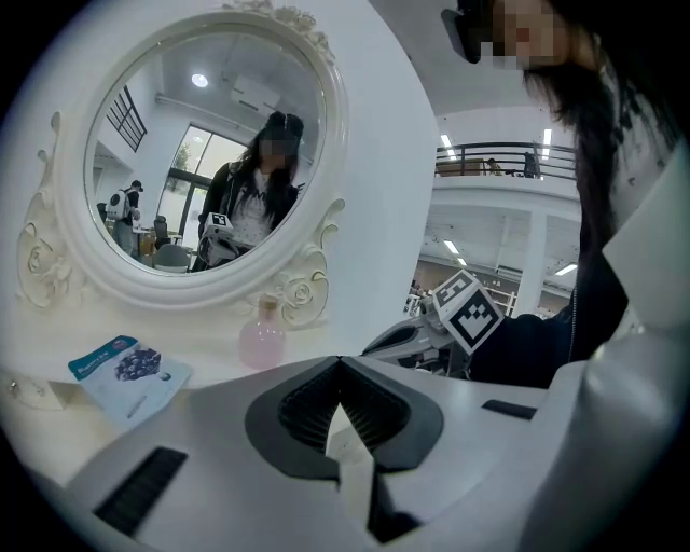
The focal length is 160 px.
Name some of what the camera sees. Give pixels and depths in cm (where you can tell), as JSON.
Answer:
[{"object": "ornate white oval mirror", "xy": [205, 151]}, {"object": "round pink bottle", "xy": [261, 336], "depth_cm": 22.2}, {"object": "blue-and-white packet", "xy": [127, 371]}]

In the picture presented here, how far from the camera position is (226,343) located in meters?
0.237

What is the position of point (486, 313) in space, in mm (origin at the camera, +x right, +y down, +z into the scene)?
(162, 41, 146)

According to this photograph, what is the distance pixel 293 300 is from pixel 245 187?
0.239 meters

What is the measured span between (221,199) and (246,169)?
7.2cm

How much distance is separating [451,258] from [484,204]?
239.4 cm

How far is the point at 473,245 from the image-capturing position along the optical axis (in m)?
3.403

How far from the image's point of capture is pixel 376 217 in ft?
1.578

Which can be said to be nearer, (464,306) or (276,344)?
(464,306)

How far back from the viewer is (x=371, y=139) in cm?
37.9

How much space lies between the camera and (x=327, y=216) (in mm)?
339

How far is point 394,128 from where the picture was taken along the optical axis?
0.436 m

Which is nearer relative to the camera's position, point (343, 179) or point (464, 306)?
point (464, 306)

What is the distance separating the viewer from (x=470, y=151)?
81.82 inches

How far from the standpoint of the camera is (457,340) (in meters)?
0.154

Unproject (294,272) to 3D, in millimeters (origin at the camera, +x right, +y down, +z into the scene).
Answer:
(-99, -9, 327)

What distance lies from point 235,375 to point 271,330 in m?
0.085

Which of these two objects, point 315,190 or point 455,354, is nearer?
point 455,354
